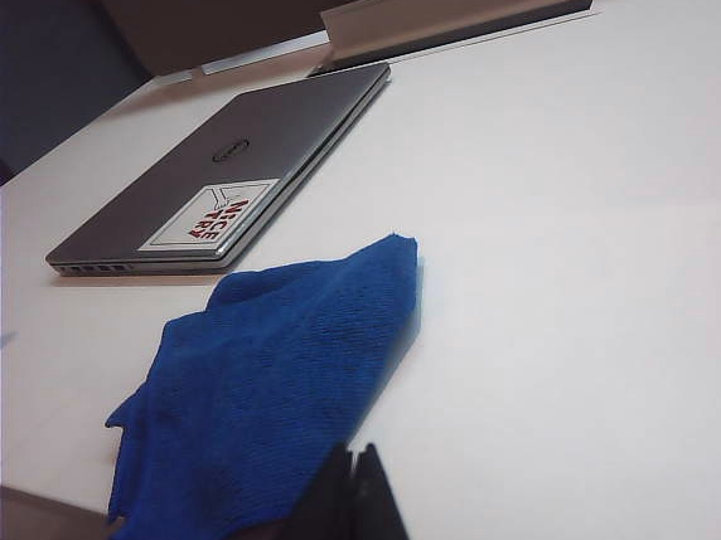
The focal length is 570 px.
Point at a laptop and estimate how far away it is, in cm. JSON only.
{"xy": [228, 171], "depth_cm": 54.1}
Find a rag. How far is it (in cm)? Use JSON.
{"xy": [266, 399], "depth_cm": 27.0}
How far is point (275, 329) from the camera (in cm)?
31.6
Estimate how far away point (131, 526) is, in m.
0.254
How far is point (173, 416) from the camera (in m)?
0.294
